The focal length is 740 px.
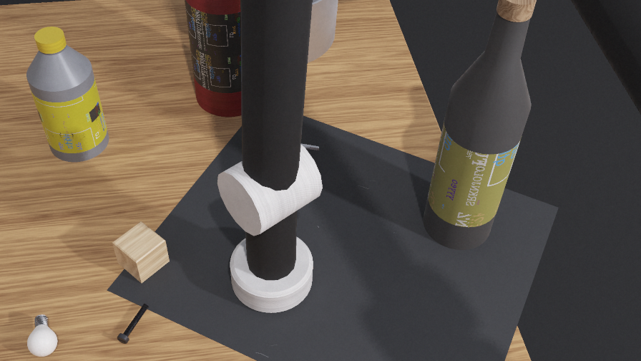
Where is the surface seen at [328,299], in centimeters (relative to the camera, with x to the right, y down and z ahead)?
(0.8, 12.3, 76.3)

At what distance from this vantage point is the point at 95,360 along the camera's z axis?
0.708m

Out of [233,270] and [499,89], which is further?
[233,270]

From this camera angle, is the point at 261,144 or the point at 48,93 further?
the point at 48,93

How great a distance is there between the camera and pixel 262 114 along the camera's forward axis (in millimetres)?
564

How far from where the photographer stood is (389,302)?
0.763 metres

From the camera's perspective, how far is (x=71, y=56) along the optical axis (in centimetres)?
80.3

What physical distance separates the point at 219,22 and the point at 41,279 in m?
0.337

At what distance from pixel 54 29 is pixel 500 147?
482 mm

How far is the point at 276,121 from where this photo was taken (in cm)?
56.8

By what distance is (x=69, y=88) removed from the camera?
801mm

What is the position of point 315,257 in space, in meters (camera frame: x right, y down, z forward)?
(-0.006, 0.083, 0.798)

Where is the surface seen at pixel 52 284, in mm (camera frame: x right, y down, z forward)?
(-276, 107, 764)

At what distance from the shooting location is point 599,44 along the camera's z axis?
0.252 meters

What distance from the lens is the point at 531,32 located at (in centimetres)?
265.8

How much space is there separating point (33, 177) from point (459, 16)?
2114 millimetres

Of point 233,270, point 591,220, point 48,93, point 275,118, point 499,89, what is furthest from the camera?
point 591,220

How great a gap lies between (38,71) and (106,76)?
0.628 ft

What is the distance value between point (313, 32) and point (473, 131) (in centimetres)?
36.8

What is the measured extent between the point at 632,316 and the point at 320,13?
131.8cm

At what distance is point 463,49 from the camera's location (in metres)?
2.579

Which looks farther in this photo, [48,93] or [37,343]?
[48,93]

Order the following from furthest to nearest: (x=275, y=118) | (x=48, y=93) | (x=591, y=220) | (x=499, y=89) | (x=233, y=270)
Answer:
(x=591, y=220) → (x=48, y=93) → (x=233, y=270) → (x=499, y=89) → (x=275, y=118)
